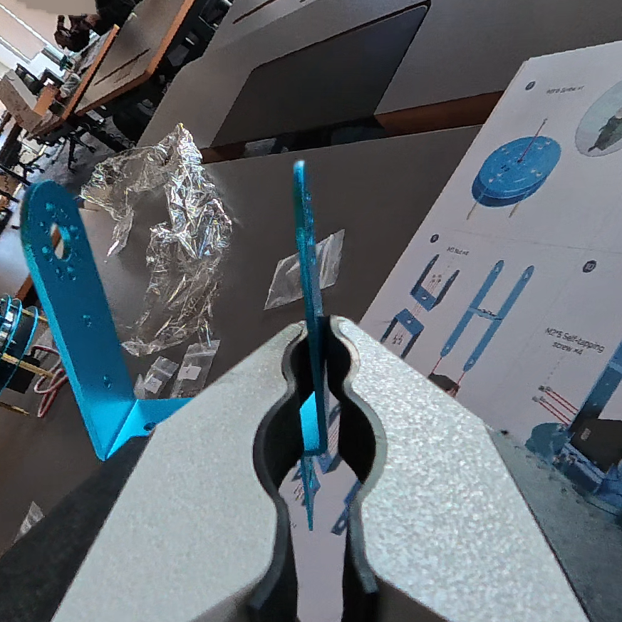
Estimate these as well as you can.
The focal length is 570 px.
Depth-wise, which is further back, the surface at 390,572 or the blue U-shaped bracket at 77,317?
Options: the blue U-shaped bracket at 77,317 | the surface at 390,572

the blue U-shaped bracket at 77,317

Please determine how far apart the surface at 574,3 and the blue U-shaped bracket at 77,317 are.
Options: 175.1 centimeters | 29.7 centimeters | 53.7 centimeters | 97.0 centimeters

29.7 centimeters

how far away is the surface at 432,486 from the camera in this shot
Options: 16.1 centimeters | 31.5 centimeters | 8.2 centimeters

8.2 centimeters

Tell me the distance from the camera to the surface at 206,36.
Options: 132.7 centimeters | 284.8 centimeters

284.8 centimeters

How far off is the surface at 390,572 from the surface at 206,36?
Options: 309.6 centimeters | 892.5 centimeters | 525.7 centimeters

309.6 centimeters

